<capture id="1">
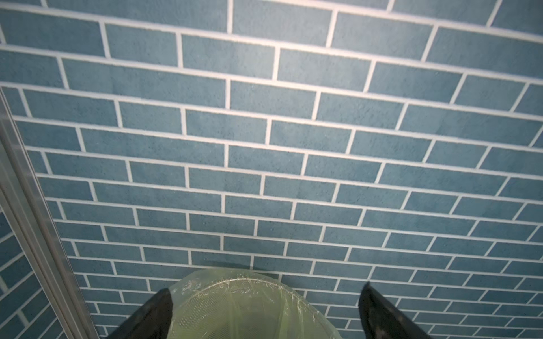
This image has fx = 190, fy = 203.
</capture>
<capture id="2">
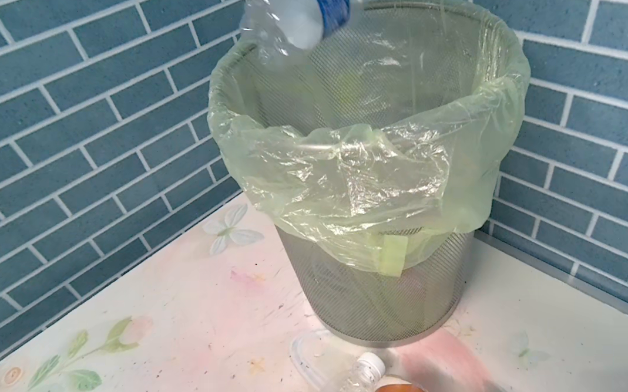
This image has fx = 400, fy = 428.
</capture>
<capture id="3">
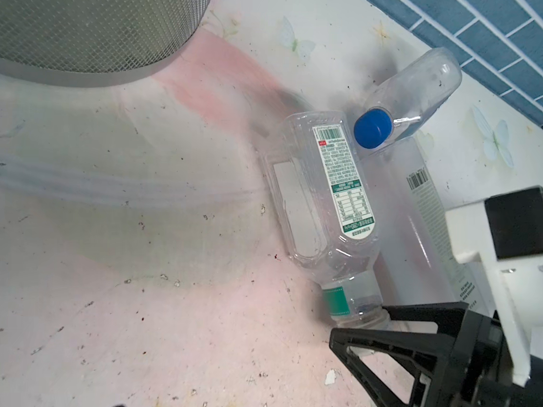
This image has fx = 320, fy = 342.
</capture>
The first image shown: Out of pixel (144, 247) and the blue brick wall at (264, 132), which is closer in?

The blue brick wall at (264, 132).

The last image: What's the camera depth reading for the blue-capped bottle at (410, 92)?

308mm.

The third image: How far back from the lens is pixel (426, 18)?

471mm.

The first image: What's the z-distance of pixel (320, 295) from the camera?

431mm.

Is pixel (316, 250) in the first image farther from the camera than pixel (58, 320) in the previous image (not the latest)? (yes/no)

No.

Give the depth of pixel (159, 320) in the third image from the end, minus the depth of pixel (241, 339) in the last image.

-138mm.

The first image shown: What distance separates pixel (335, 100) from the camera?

269mm.

